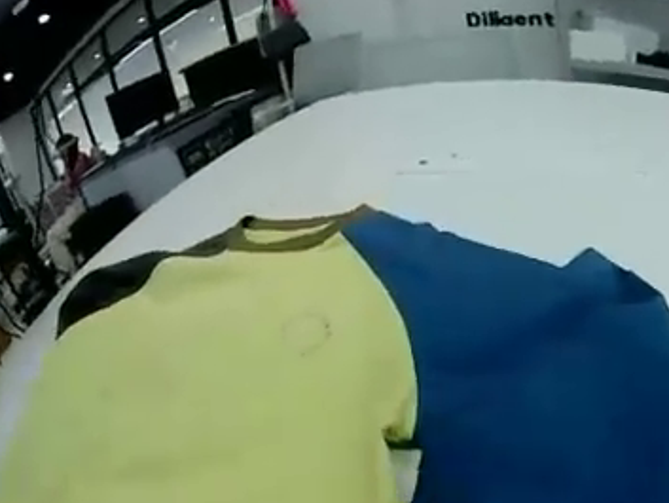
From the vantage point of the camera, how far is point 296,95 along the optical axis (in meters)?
2.308

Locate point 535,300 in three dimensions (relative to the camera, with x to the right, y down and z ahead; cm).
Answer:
(10.7, 2.4, 19.4)

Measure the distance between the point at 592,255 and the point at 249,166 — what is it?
1.753ft

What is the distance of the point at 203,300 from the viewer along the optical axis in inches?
11.65

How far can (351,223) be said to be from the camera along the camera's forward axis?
12.57 inches

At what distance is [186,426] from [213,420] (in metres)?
0.018

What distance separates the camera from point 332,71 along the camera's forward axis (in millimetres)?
2126

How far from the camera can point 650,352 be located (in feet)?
0.443

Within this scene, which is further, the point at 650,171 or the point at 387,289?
the point at 650,171

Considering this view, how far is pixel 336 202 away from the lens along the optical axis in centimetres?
39.3

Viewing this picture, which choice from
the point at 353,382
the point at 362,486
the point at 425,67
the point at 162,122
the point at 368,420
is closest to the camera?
the point at 362,486

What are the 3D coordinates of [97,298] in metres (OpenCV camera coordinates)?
(-0.238, 0.031, 0.346)

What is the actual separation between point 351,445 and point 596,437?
4.05 inches

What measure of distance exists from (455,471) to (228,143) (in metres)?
2.348

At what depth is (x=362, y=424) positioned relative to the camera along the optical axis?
0.162 metres

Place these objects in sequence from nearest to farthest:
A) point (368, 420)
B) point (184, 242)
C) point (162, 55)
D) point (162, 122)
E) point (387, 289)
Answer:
point (368, 420) → point (387, 289) → point (184, 242) → point (162, 122) → point (162, 55)

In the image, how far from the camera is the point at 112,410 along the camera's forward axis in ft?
0.748

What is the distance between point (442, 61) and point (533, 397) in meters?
1.026

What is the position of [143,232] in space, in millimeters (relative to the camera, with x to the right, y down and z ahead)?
(-285, -41, 546)

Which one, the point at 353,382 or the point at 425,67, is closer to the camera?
the point at 353,382

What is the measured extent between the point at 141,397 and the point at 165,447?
0.177 ft

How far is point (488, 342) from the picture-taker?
0.180 meters

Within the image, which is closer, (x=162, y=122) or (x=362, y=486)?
(x=362, y=486)
